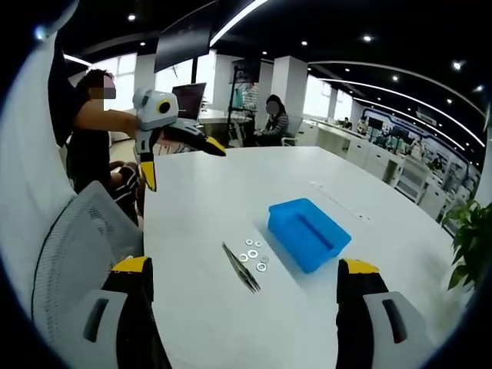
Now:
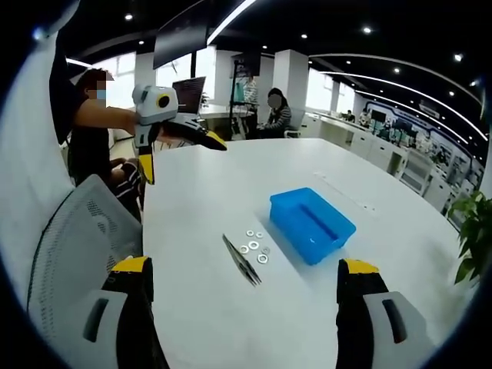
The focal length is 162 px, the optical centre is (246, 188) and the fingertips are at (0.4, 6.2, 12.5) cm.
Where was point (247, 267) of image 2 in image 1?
[246, 274]
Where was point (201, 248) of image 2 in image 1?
[201, 256]
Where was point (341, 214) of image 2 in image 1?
[337, 225]
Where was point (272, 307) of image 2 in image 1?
[271, 313]
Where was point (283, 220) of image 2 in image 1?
[281, 230]
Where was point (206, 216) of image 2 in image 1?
[206, 224]
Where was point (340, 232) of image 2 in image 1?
[335, 242]
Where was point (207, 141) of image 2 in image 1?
[207, 147]
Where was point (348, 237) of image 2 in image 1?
[343, 246]
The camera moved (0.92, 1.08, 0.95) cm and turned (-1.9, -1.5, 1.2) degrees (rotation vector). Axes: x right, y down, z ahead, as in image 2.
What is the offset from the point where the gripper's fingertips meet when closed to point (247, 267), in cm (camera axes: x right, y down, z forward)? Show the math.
In image 1: (246, 274)
Lens distortion: small
Corrected for the turn = (246, 274) rotated by (1.9, 1.5, -1.2) degrees = (252, 267)
Disparity in x = 252 - 247 = 5 px, too small to triangulate
Depth: about 25.1 cm
Right of the camera: about 0.0 cm
Down from the camera: about 13.3 cm
From the fingertips = (right, down, depth) - fingertips = (0.0, 13.3, 25.1) - (0.4, 6.2, 12.5) = (-0.4, 7.1, 12.6) cm
Is that point where the fingertips would close? no
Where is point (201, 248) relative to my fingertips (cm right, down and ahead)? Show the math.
In image 1: (201, 256)
Lens distortion: small
Corrected for the turn = (201, 256) rotated by (1.9, 1.5, -1.2) degrees = (207, 250)
Disparity in x = 207 - 201 = 6 px, too small to triangulate
Depth: about 27.5 cm
Right of the camera: about -8.4 cm
Down from the camera: about 11.1 cm
From the fingertips = (right, down, depth) - fingertips = (-8.4, 11.1, 27.5) - (0.4, 6.2, 12.5) = (-8.8, 4.9, 15.0) cm
Is that point where the fingertips would close? no
